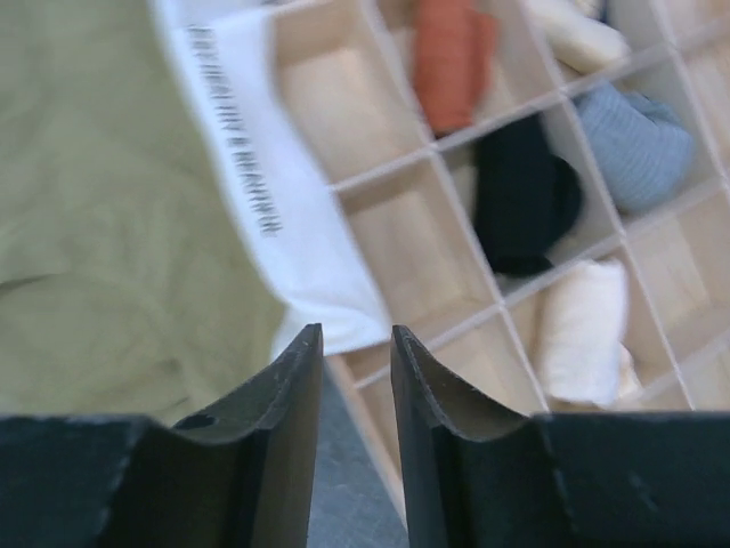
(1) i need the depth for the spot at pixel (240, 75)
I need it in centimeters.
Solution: 25.2
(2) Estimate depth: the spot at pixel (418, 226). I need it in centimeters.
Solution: 32.4
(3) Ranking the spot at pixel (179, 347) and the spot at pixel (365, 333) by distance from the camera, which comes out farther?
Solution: spot at pixel (179, 347)
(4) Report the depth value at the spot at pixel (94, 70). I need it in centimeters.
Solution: 27.7
